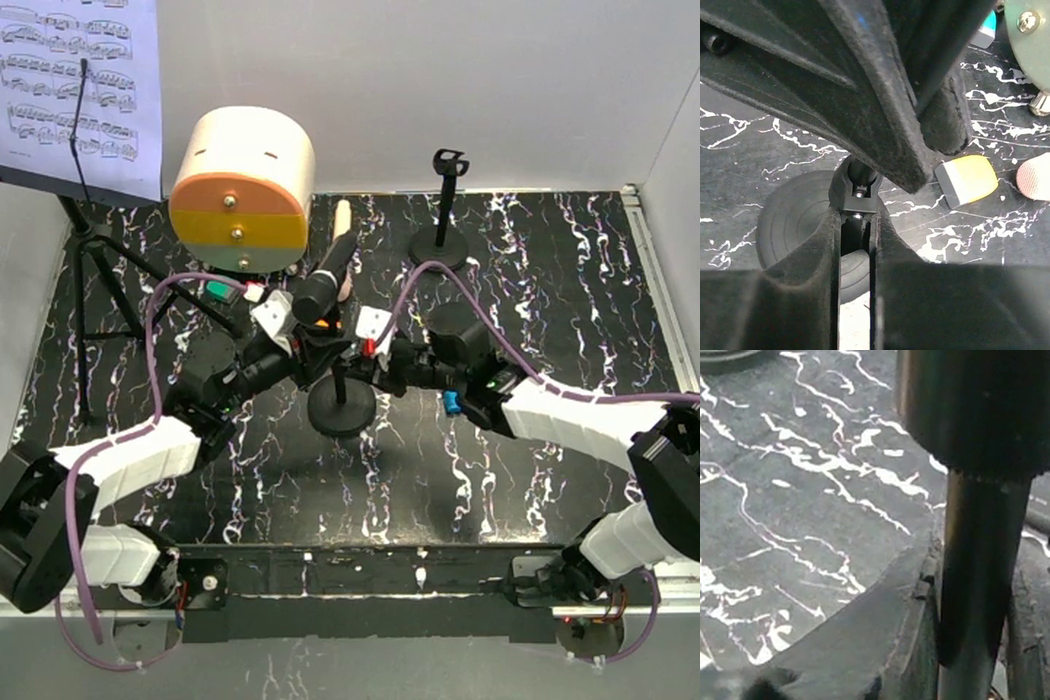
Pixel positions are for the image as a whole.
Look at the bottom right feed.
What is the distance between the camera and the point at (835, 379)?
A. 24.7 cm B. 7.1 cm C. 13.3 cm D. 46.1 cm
D
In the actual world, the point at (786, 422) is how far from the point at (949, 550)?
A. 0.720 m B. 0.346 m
B
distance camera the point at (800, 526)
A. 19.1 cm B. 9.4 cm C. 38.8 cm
C
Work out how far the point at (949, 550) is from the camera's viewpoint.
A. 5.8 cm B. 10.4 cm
B
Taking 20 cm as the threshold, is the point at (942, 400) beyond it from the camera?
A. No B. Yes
A
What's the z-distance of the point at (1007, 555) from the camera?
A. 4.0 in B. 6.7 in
A
